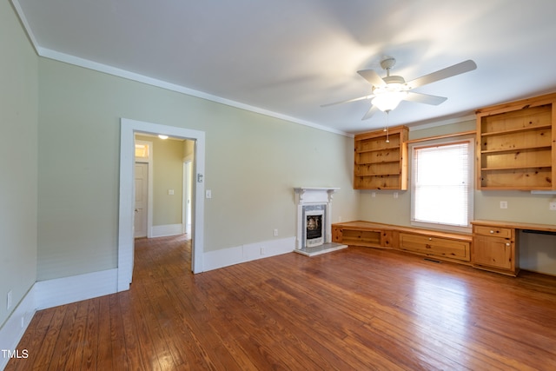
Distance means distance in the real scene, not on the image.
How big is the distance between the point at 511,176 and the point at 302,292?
153 inches

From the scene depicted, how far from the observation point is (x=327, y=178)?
5.21 m

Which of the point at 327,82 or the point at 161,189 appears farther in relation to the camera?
the point at 161,189

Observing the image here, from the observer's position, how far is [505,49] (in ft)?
7.20

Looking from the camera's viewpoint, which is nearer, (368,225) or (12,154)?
(12,154)

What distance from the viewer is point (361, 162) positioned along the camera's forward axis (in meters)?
5.71

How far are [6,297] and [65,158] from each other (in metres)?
1.40

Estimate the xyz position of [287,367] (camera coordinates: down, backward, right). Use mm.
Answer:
(1304, -1615, 65)

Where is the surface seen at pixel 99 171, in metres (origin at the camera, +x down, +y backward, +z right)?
(-0.16, -2.62, -2.08)

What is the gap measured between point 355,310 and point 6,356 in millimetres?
2869

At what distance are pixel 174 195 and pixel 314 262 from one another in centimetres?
417

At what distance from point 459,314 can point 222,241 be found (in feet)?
10.0

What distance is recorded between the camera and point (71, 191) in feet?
8.14

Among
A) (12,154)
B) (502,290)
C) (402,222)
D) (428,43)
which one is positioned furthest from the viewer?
(402,222)

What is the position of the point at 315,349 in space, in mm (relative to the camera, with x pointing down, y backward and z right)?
(1310, -1795, 301)

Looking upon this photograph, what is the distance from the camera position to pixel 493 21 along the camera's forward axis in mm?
1827

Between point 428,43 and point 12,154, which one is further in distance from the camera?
point 428,43

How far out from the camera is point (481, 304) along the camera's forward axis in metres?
2.51

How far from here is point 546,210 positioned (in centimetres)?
341

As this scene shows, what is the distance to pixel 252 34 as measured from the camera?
80.8 inches

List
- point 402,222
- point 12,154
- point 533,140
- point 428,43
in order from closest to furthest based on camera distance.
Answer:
point 12,154
point 428,43
point 533,140
point 402,222

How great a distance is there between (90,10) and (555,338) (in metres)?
4.77

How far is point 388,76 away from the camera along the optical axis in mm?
2289
